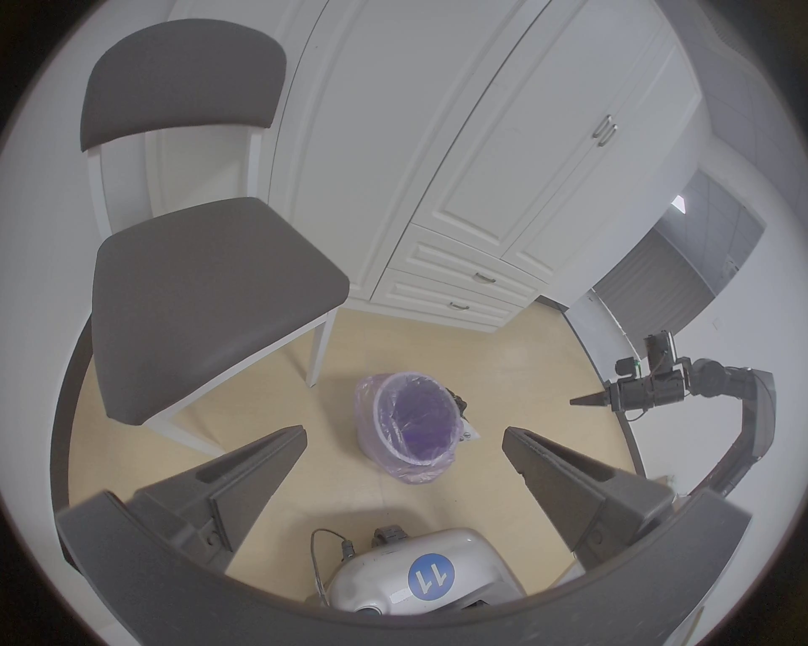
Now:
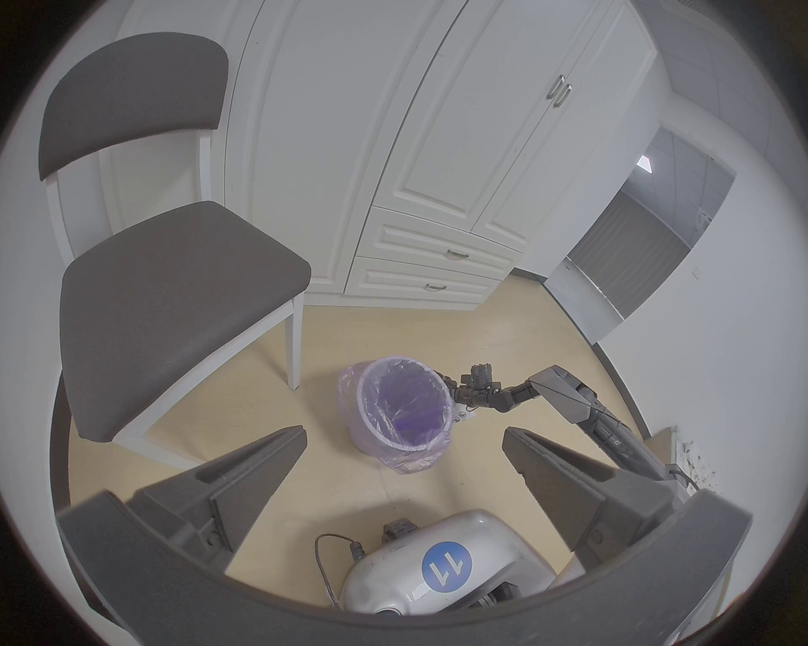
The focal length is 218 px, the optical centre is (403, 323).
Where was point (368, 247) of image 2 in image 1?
[400, 261]
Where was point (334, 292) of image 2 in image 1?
[361, 298]
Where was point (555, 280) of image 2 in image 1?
[576, 311]
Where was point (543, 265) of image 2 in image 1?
[566, 296]
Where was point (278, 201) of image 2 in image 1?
[321, 206]
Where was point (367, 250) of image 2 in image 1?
[399, 264]
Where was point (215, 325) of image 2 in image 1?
[258, 329]
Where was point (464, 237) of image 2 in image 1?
[494, 262]
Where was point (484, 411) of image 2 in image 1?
[487, 434]
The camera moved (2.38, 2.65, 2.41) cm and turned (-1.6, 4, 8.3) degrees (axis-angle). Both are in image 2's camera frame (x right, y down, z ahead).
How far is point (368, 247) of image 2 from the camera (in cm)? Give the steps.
Match in image 1: (400, 261)
Lens distortion: small
With the camera's turn undone = (400, 261) rotated by (1.6, -4, -8.3) degrees = (375, 256)
Parallax in y = 256 - 247 = 9 px, too small to triangulate
Estimated depth ≈ 70.2 cm
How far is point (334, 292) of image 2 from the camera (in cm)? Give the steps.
Match in image 1: (361, 298)
Lens distortion: small
With the camera's turn undone = (361, 298) rotated by (1.6, -4, -8.3) degrees = (341, 299)
Parallax in x = 341 - 334 = 7 px, too small to triangulate
Estimated depth ≈ 81.1 cm
